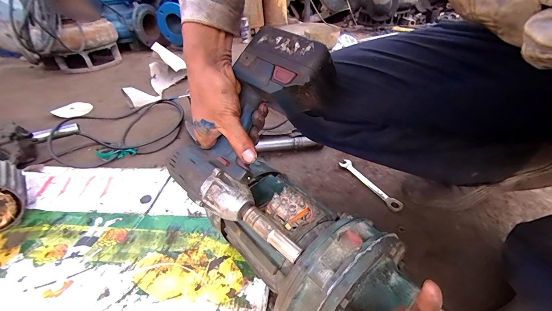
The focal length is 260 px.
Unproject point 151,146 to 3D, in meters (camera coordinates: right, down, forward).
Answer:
(-0.347, -0.025, 0.724)

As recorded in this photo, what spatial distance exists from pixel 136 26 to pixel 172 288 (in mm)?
1880

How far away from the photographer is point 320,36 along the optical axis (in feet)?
4.73

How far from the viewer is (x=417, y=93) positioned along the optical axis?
15.51 inches

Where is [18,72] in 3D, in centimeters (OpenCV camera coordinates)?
(-107.1, -34.5, 108.2)

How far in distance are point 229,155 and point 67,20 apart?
1261mm

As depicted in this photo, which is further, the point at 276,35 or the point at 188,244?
the point at 188,244

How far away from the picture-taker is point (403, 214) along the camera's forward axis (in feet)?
1.63

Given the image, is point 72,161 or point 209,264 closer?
point 209,264

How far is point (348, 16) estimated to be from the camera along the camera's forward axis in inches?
84.94

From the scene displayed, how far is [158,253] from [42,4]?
1.05 m

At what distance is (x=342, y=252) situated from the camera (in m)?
0.25

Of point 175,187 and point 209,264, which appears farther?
point 175,187

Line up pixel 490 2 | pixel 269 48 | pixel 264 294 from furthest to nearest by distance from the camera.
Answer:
pixel 264 294, pixel 269 48, pixel 490 2

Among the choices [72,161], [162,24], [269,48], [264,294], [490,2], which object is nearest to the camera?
[490,2]

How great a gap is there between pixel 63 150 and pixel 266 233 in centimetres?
69.9

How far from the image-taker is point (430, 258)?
42.9cm

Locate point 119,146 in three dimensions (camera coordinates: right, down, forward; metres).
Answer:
(-0.427, -0.024, 0.713)

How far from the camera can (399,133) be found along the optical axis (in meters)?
0.42

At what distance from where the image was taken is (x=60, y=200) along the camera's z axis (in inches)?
22.18

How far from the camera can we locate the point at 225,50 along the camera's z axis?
340 mm

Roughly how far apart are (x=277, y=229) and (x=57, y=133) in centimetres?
70.5

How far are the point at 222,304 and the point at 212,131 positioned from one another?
25.1 centimetres
